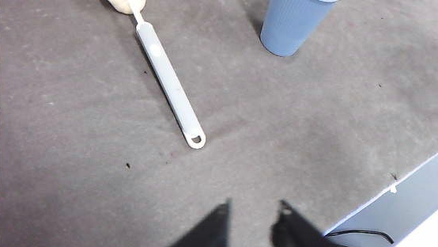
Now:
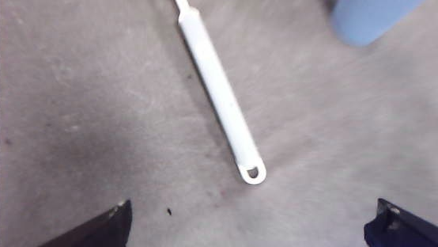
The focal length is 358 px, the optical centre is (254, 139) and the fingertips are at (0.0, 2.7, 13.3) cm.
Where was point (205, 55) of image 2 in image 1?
[157, 54]
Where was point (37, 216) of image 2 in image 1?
[21, 164]
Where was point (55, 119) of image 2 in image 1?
[35, 97]
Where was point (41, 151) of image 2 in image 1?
[24, 119]
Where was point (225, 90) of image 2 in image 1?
[174, 80]
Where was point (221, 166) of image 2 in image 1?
[171, 135]
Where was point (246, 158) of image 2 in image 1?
[190, 129]
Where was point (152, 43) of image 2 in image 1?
[115, 47]
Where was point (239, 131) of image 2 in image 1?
[185, 110]
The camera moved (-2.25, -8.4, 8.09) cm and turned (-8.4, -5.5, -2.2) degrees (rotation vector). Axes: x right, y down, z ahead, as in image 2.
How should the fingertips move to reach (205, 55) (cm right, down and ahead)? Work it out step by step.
Match in image 1: (157, 54)
Lens distortion: small
Without the rotation = (157, 54) rotated by (8.4, 5.5, 2.2) degrees = (194, -5)
Disparity in y = -5 - 55 = -60 px
Pixels from centre = -5 - 139 = -144 px
Depth = (focal length · move down - pixels from centre · move ahead) / disparity = (358 · (-8.4) - (-144) · 8.09) / (-60) = (-3007.2 - (-1164.96)) / (-60) = -1842.24 / (-60) = 30.7 cm
Right of the camera = (x - centre x) · depth / focal length = (205 - 254) · 30.7 / 358 = -4.2 cm
Down from the camera = (y - centre y) · depth / focal length = (55 - 139) · 30.7 / 358 = -7.2 cm
From the fingertips = (right, down, depth) - fingertips = (-4.2, -7.2, 30.7) - (0.0, 2.7, 13.3) = (-4.2, -9.9, 17.4) cm
Between the fingers? no
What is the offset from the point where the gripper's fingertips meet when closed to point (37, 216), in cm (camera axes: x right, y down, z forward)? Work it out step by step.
Match in image 1: (21, 164)
Lens distortion: small
Without the rotation = (21, 164) rotated by (8.4, 5.5, 2.2) degrees = (67, 104)
Disparity in y = 104 - 216 = -112 px
Pixels from centre = 104 - 139 = -35 px
Depth = (focal length · move down - pixels from centre · move ahead) / disparity = (358 · (-8.4) - (-35) · 8.09) / (-112) = (-3007.2 - (-283.15)) / (-112) = -2724.05 / (-112) = 24.3 cm
Right of the camera ≈ -14.5 cm
Down from the camera ≈ 5.2 cm
From the fingertips = (right, down, depth) - fingertips = (-14.5, 5.2, 24.3) - (0.0, 2.7, 13.3) = (-14.5, 2.5, 11.0) cm
Between the fingers? no
